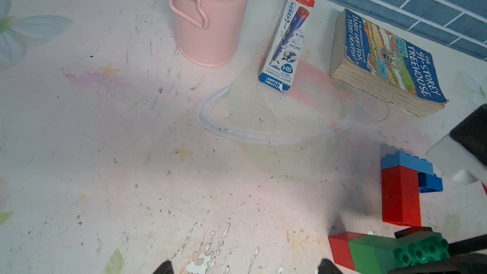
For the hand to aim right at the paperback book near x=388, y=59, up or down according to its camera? Up.
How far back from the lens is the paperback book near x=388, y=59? 0.350 meters.
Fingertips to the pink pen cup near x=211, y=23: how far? 0.232 meters.
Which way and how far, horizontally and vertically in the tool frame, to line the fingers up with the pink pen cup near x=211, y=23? Left by 0.040 meters, up by 0.107 meters.
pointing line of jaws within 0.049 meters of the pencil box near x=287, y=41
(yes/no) No.
